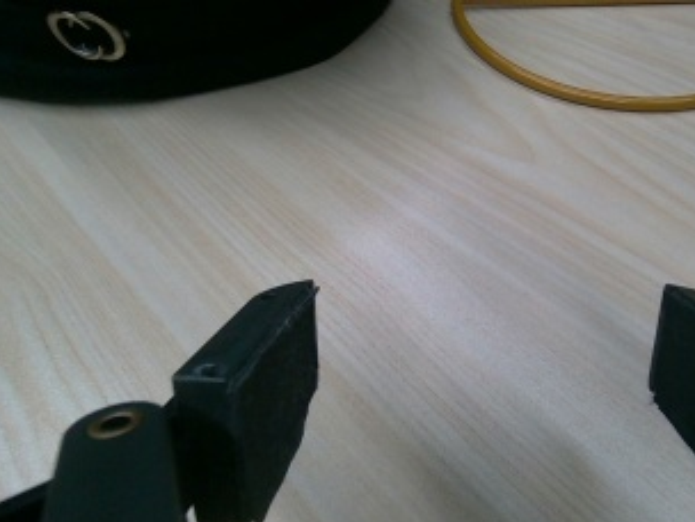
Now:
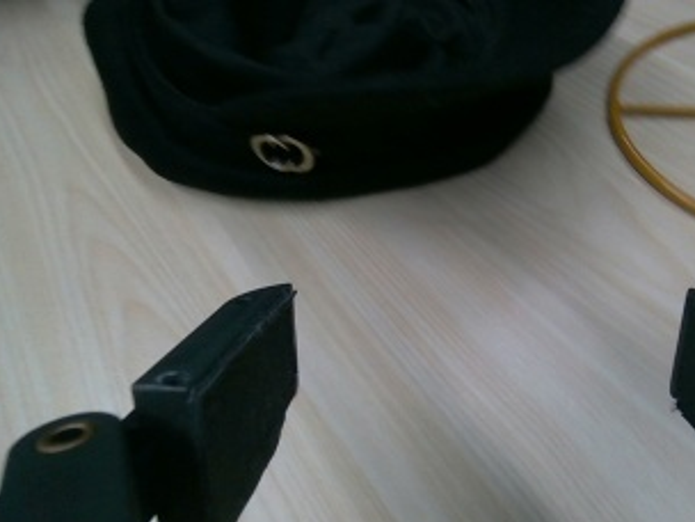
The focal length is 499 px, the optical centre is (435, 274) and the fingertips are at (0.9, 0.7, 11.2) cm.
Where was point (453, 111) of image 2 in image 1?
out of view
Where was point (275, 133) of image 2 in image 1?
[74, 10]
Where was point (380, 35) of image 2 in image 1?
out of view
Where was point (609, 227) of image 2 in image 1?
[447, 103]
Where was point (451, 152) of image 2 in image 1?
[287, 42]
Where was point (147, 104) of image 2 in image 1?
out of view
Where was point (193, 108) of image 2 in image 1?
out of view
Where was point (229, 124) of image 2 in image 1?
[24, 4]
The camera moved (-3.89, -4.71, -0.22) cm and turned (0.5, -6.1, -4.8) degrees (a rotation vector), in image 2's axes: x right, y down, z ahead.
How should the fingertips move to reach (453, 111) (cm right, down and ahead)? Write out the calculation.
Match in image 1: out of view, so can't triangulate
Estimated depth ≈ 20.4 cm
Right of the camera = (x - centre x) · depth / focal length = (453 - 435) · 20.4 / 499 = 0.7 cm
Down from the camera = (y - centre y) · depth / focal length = (111 - 274) · 20.4 / 499 = -6.7 cm
From the fingertips = (right, down, depth) - fingertips = (0.7, -6.7, 20.4) - (0.9, 0.7, 11.2) = (-0.2, -7.4, 9.2) cm
Between the fingers? no
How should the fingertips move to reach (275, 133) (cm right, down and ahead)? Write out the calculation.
Match in image 1: (74, 10)
Lens distortion: small
Without the rotation = (74, 10) rotated by (-0.5, 6.1, 4.8) degrees = (172, 7)
Parallax in y = 7 - 133 = -126 px
Pixels from centre = 7 - 274 = -267 px
Depth = (focal length · move down - pixels from centre · move ahead) / parallax = (499 · (-4.71) - (-267) · (-0.22)) / (-126) = (-2350.29 - 58.74) / (-126) = -2409.03 / (-126) = 19.1 cm
Right of the camera = (x - centre x) · depth / focal length = (275 - 435) · 19.1 / 499 = -6.1 cm
Down from the camera = (y - centre y) · depth / focal length = (133 - 274) · 19.1 / 499 = -5.4 cm
From the fingertips = (right, down, depth) - fingertips = (-6.1, -5.4, 19.1) - (0.9, 0.7, 11.2) = (-7.0, -6.1, 7.9) cm
Between the fingers? no
